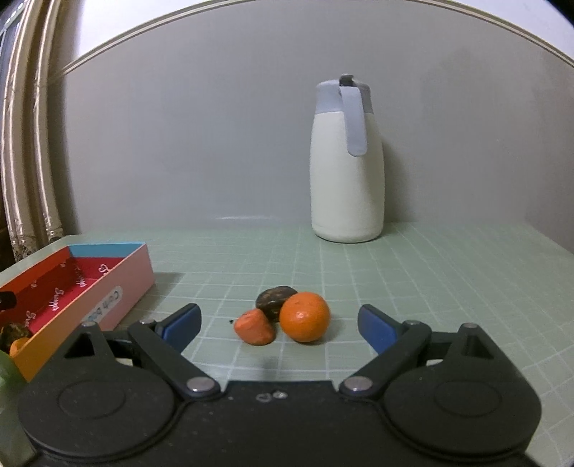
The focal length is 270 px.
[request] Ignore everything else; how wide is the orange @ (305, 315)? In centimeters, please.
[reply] 4.1 cm.
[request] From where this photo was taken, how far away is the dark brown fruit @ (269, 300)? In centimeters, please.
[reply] 24.2 cm.
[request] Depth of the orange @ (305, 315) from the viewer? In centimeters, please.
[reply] 20.4 cm.
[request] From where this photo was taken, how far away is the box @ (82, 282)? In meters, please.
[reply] 0.330 m.
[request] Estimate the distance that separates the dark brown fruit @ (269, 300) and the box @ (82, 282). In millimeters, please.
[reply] 313 mm.
